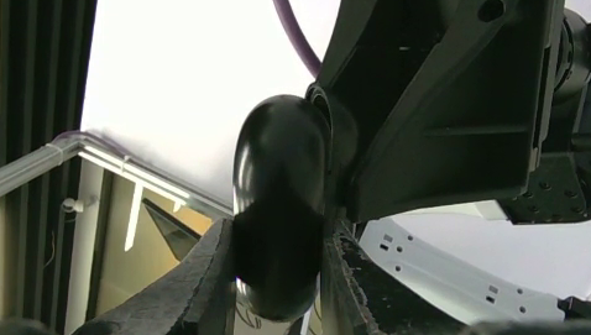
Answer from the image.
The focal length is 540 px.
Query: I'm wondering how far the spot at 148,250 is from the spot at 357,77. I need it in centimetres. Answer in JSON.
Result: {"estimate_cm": 346.3}
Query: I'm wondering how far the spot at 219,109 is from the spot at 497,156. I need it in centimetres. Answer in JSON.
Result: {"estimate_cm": 75.0}
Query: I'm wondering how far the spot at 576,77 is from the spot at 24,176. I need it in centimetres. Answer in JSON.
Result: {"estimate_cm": 86.9}
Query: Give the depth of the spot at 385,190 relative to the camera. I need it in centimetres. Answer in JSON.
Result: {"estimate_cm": 16.0}
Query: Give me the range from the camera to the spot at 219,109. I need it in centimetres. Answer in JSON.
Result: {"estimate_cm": 90.4}
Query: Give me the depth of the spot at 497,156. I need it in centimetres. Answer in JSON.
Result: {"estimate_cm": 18.8}
